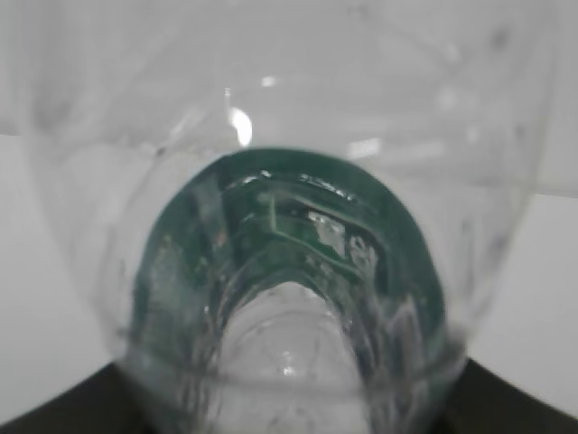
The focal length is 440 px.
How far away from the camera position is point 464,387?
0.070m

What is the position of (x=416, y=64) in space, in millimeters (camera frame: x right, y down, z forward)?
(104, -112, 367)

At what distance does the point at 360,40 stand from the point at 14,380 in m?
0.322

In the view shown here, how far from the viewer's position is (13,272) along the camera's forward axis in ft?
0.922

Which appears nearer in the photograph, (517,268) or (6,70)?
(517,268)

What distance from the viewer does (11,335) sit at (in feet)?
0.798

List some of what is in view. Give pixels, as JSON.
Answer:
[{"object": "bottle", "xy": [289, 227]}]

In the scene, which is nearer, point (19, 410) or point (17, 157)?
point (19, 410)

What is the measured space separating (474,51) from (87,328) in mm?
352

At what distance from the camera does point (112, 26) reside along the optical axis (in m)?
0.357

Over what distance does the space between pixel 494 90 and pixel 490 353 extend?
9.05 inches

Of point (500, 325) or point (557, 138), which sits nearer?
point (500, 325)

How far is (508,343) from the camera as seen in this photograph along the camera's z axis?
10.53 inches

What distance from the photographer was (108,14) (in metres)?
0.357

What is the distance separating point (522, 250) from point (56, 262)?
33.3 centimetres

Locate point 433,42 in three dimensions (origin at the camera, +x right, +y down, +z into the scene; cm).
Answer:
(11.7, -13.0, 36.6)

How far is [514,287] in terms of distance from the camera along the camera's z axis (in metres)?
0.308

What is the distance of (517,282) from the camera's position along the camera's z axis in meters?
0.311
